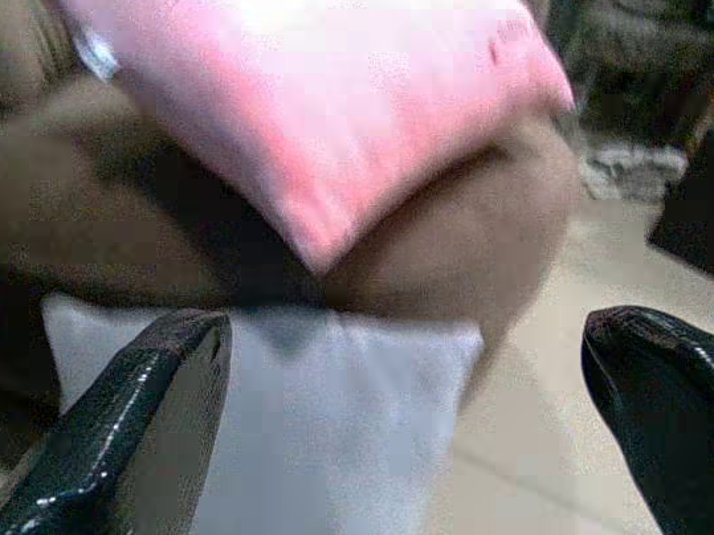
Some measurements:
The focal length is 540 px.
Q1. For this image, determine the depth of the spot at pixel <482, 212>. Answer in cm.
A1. I'd say 48.8 centimetres.

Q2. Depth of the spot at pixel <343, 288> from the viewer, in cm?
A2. I'd estimate 40.6 centimetres.

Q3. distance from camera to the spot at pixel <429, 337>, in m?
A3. Somewhere near 0.373 metres.

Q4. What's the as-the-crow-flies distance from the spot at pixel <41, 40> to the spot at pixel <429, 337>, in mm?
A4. I get 498 millimetres.

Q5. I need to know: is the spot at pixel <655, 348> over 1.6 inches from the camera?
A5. yep

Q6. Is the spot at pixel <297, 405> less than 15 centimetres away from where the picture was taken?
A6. nope

